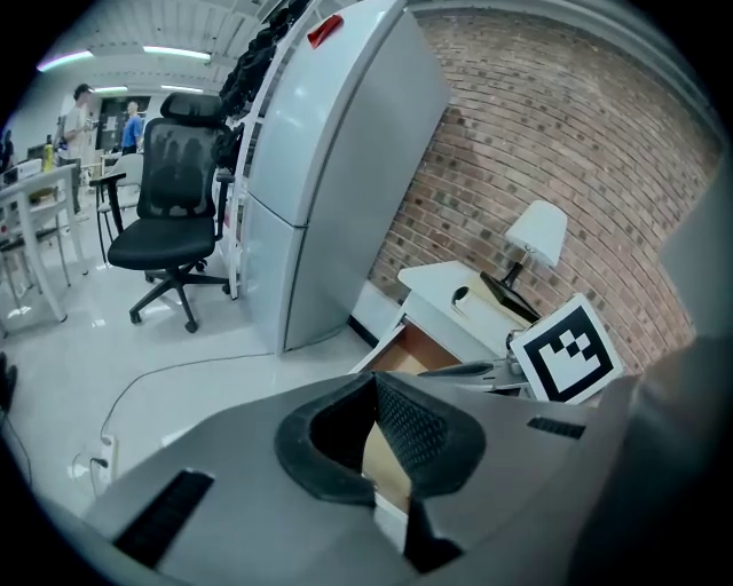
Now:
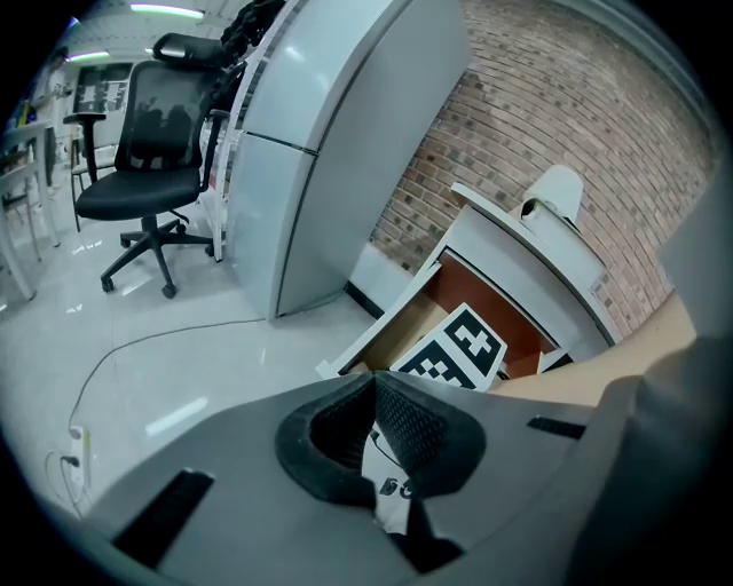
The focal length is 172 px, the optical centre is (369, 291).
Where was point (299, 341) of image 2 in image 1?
[303, 373]
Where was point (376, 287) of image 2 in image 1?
[375, 322]
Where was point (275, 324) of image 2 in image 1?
[283, 358]
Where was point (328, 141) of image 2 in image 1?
[315, 210]
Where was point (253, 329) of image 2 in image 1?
[264, 362]
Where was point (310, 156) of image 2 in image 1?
[301, 229]
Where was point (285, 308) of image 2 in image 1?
[292, 343]
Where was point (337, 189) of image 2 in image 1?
[329, 247]
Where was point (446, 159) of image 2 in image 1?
[432, 202]
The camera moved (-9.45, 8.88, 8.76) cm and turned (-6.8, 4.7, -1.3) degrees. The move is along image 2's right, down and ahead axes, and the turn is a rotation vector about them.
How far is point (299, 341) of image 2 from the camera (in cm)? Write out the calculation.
In image 1: (303, 373)
Lens distortion: too large to triangulate
Depth by eye ≈ 72.4 cm
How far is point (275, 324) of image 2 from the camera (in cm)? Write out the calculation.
In image 1: (283, 358)
Lens distortion: too large to triangulate
Depth by eye ≈ 71.9 cm
